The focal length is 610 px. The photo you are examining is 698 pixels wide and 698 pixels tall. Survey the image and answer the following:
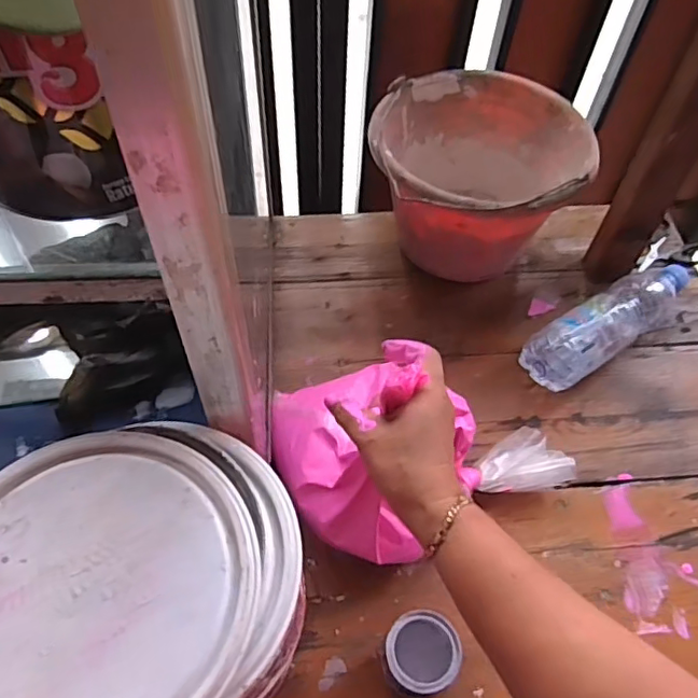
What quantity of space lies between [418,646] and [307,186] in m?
0.65

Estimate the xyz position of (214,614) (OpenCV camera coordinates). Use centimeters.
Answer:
(-7.2, 14.2, 32.6)

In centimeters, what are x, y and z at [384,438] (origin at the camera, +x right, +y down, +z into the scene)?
(2.4, 6.3, 42.6)

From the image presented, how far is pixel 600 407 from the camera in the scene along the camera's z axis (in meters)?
0.66

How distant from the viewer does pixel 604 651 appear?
0.34 m

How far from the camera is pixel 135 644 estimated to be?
31.6 centimetres

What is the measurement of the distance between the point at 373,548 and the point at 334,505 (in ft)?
0.15

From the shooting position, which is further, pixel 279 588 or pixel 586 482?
pixel 586 482

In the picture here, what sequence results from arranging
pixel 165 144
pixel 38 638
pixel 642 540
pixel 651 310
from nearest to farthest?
pixel 165 144
pixel 38 638
pixel 642 540
pixel 651 310

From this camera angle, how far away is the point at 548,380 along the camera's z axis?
64.8cm

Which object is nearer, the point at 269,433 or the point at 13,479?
the point at 13,479

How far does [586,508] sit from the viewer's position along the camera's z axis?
59.2cm

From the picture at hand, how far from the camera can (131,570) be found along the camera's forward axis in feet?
1.10

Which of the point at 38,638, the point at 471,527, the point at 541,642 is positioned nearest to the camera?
the point at 38,638

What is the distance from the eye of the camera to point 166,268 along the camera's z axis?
11.23 inches

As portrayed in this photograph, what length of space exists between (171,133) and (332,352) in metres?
0.47

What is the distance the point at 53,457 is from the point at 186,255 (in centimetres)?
17.3

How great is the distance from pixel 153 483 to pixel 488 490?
0.34m

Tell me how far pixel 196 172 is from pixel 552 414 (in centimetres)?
50.9

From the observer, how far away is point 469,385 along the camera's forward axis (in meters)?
0.67

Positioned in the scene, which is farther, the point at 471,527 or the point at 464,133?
the point at 464,133

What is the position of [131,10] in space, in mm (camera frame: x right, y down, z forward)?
(-68, -106, 191)

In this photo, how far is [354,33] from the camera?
74.1cm
